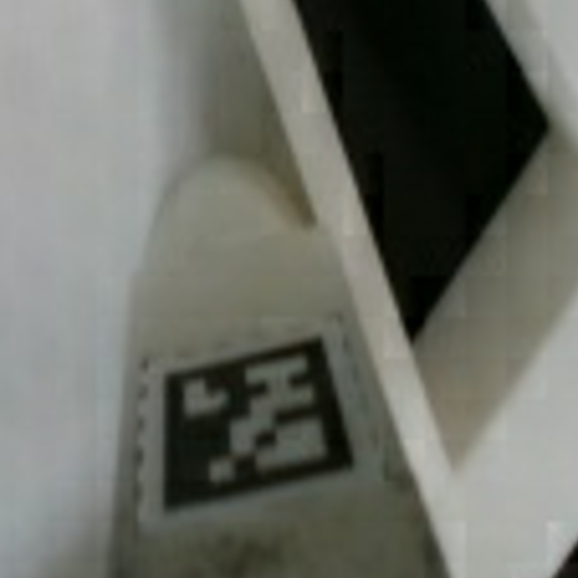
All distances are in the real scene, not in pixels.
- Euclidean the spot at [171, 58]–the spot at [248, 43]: 0.5 inches
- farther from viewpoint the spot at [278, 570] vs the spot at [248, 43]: the spot at [248, 43]
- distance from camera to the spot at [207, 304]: 4.3 inches
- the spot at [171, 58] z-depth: 5.6 inches
